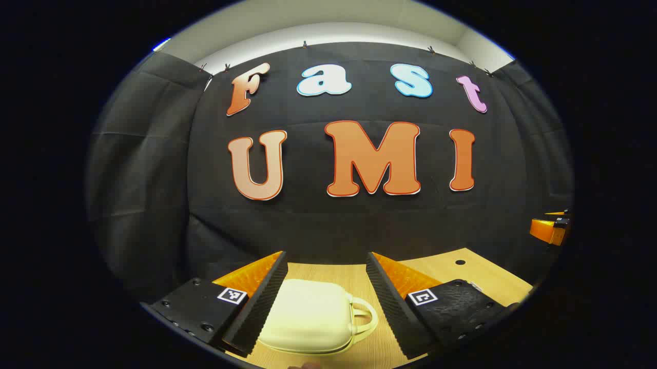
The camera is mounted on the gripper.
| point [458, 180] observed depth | 0.554 m. |
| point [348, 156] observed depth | 0.605 m. |
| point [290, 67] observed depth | 0.570 m. |
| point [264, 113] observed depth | 0.623 m. |
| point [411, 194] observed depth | 0.603 m. |
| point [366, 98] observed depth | 0.555 m. |
